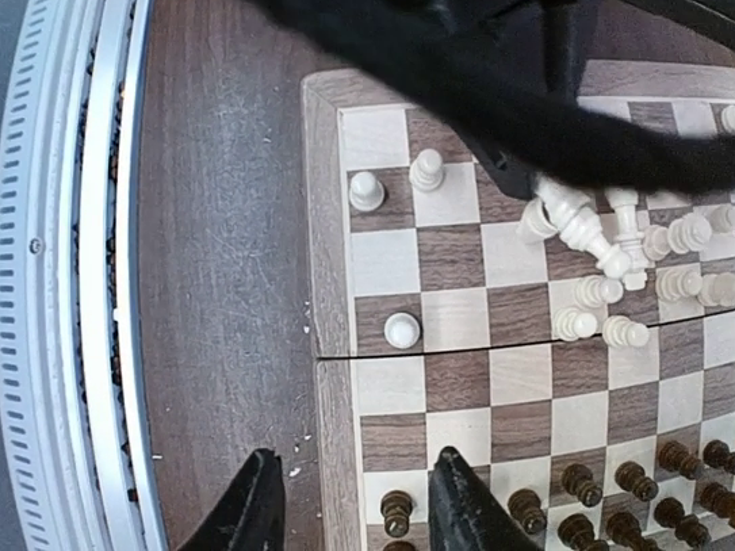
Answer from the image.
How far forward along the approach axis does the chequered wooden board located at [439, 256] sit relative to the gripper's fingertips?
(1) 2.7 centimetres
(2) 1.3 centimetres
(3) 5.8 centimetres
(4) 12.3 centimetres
4
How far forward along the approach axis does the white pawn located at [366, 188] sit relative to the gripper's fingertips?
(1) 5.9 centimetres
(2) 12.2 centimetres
2
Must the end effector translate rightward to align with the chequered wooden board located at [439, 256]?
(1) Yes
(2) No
1
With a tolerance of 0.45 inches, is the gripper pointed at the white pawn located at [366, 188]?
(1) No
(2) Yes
1
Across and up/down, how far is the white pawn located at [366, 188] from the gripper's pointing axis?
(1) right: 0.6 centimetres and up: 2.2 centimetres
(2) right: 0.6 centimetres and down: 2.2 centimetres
1
